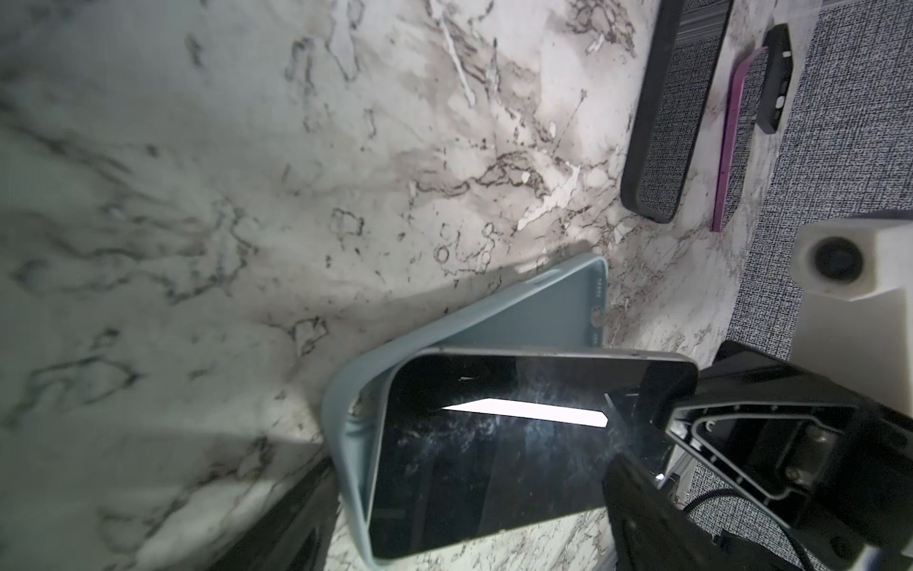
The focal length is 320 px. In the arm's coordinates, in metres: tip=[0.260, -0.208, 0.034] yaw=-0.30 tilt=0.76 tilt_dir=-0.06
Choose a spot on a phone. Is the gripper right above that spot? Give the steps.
Phone: at (505, 427)
Going straight down, the gripper lands at: (440, 454)
Gap right in the image ≈ 0.024 m
Gap up in the image ≈ 0.000 m
Image right, in the arm's axes = (cos(yaw), sin(yaw)) = (cos(-0.30), sin(-0.30)) = (0.955, -0.296)
Image up, in the arm's axes = (-sin(yaw), cos(yaw)) = (0.296, 0.955)
Move = gap right × image right + gap up × image up = 0.024 × (0.955, -0.296) + 0.000 × (0.296, 0.955) = (0.023, -0.007) m
New position = tip + move = (0.260, -0.208) + (0.023, -0.007) = (0.283, -0.215) m
Distance to move = √(0.023² + (-0.007)²) = 0.024 m
Lined up (within 0.02 m)? 0.024 ≥ 0.02, so no
